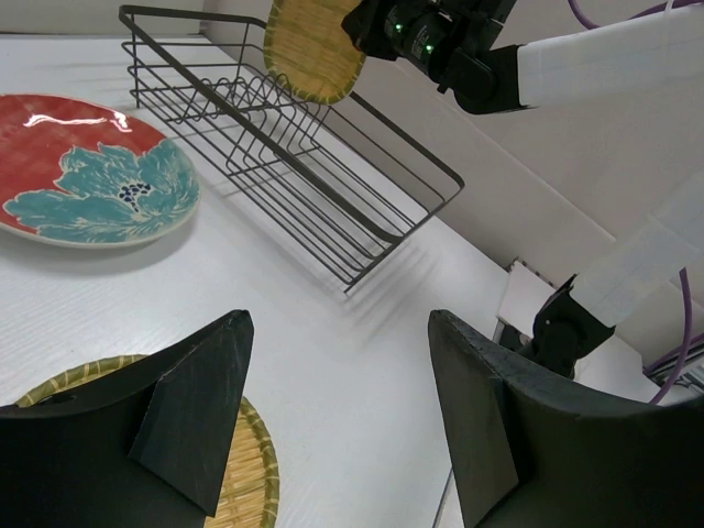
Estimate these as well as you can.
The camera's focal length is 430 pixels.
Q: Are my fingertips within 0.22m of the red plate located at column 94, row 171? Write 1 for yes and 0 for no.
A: 0
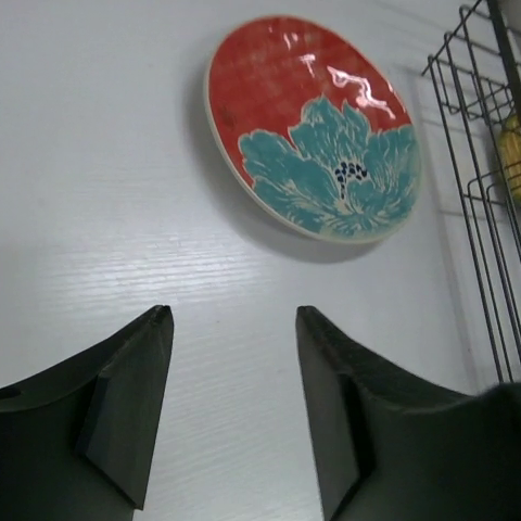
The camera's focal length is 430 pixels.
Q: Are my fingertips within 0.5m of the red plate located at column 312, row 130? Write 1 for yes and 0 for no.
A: 1
